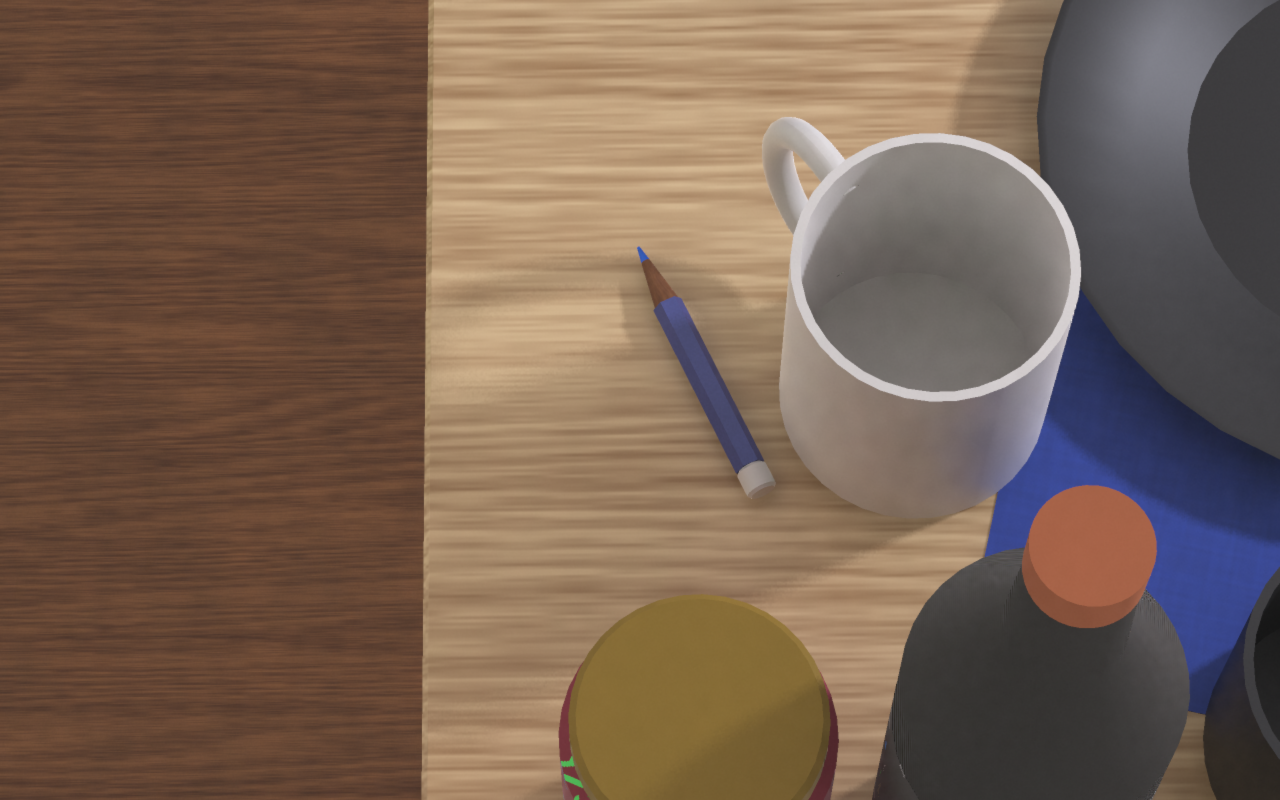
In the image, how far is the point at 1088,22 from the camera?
1246 millimetres

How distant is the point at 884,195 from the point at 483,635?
187 mm

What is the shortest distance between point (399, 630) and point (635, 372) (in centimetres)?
97.4

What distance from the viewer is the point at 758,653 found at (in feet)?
3.396

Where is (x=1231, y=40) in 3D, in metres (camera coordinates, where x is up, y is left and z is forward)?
(0.120, -0.197, 1.261)

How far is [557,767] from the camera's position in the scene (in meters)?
1.179

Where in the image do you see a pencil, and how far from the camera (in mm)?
(708, 384), 1213 mm

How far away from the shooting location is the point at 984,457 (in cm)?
116.5

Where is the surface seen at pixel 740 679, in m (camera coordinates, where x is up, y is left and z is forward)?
(-0.076, -0.027, 1.033)

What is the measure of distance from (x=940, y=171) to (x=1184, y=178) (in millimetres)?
123

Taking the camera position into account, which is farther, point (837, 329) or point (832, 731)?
point (837, 329)

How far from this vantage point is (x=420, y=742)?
7.073ft

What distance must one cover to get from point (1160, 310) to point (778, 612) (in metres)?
0.157

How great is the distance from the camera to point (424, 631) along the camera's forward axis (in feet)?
3.924

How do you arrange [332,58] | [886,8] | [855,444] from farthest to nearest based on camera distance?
1. [332,58]
2. [886,8]
3. [855,444]

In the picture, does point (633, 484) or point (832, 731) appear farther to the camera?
point (633, 484)

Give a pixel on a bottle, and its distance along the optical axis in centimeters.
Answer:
(1042, 669), 93.3 centimeters

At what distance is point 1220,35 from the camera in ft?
4.135

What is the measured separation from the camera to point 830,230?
1168mm
